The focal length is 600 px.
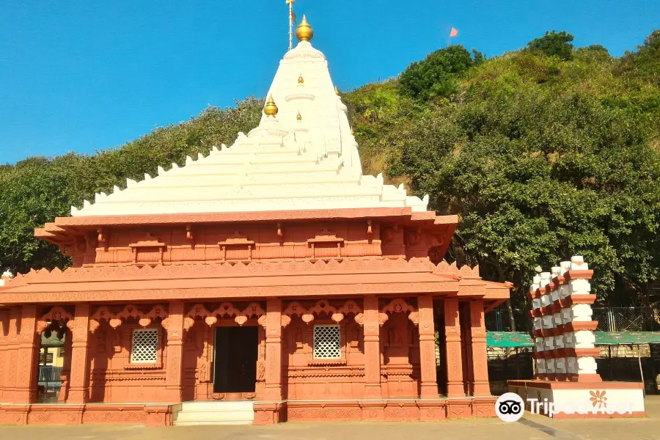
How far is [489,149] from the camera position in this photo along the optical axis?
25750 millimetres

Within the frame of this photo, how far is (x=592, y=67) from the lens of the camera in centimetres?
5000

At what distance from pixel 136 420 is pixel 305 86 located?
14.1m

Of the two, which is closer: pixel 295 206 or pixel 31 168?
pixel 295 206

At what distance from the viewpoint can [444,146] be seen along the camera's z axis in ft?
94.2

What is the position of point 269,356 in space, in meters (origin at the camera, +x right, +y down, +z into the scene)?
(-1.31, 2.94, 12.92)

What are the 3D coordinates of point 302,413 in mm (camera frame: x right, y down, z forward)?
(-593, 4185, 12883)

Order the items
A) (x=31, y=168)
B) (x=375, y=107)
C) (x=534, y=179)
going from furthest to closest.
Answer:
(x=375, y=107), (x=31, y=168), (x=534, y=179)

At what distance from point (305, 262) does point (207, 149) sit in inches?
959

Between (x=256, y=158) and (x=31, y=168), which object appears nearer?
(x=256, y=158)

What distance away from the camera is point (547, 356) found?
16.1m

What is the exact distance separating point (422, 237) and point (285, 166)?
4.23 meters

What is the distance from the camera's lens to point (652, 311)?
25.8 meters

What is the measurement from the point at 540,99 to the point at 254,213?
64.3 feet

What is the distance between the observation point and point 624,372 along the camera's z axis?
24.4 metres

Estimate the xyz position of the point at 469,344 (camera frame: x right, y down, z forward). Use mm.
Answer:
(3471, 3089, 14836)

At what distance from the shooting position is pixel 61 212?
30.5 meters

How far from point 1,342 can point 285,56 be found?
15395mm

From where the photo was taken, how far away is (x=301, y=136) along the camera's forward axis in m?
21.5

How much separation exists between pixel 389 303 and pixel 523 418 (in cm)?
390

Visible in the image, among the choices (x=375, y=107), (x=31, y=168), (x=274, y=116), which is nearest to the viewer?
(x=274, y=116)

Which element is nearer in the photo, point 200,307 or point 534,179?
point 200,307

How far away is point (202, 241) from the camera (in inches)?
613
